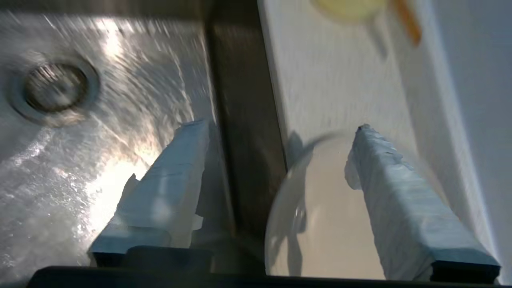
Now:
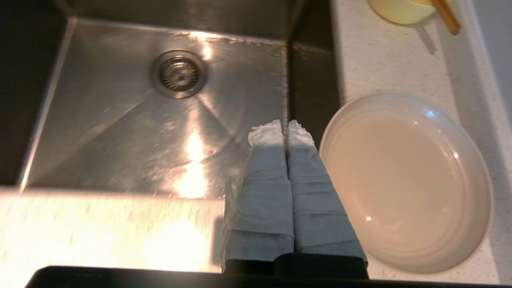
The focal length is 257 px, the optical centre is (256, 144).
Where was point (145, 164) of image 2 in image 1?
[28, 228]
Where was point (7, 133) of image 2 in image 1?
out of view
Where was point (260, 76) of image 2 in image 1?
[176, 76]
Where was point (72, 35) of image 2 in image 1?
out of view
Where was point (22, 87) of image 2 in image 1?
out of view
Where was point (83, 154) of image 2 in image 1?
out of view
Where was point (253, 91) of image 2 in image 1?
[168, 98]
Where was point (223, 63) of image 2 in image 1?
[121, 61]
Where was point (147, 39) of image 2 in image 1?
out of view
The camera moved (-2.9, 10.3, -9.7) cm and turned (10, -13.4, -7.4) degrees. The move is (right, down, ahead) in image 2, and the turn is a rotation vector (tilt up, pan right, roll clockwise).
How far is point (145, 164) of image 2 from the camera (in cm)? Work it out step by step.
In image 1: (28, 228)
Lens distortion: small
Corrected for the turn = (28, 228) rotated by (-10, 13.4, 7.4) degrees = (99, 238)
Shift in y = 238 − 164 = 74 px
Pixels from centre = 238 − 144 = 94 px
Depth = (focal length × move down − pixels from centre × move ahead) / shift = (257 × 10.3 − 94 × (-9.7)) / 74 = (2647.1 − (-911.8)) / 74 = 3558.9 / 74 = 48.1 cm
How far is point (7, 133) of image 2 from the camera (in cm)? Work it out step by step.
In image 1: out of view, so can't triangulate
Depth by eye ≈ 40.5 cm
